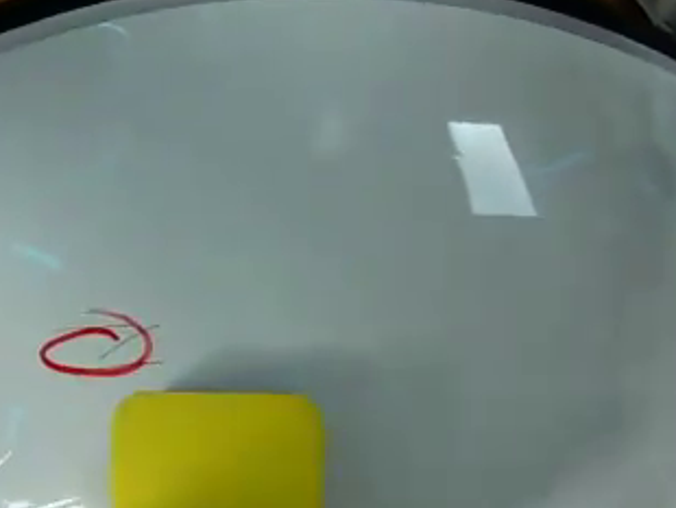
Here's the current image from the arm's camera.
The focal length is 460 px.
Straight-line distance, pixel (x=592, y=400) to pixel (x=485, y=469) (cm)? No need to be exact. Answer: 5
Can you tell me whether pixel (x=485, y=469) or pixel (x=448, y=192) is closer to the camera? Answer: pixel (x=485, y=469)
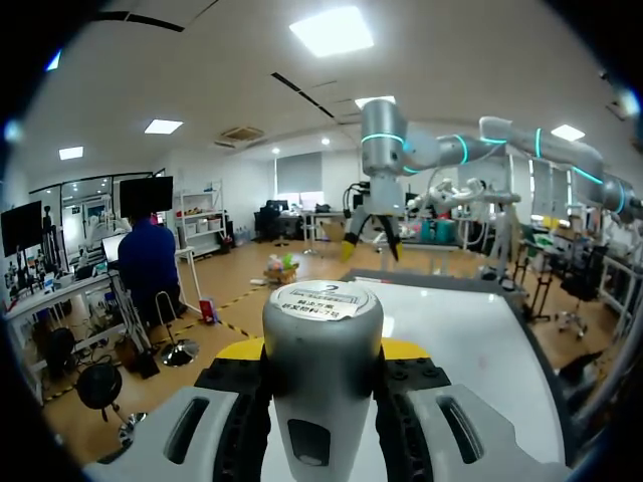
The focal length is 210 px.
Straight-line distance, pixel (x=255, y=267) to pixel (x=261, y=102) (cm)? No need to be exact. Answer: 269
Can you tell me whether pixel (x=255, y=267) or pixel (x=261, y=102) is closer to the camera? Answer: pixel (x=261, y=102)
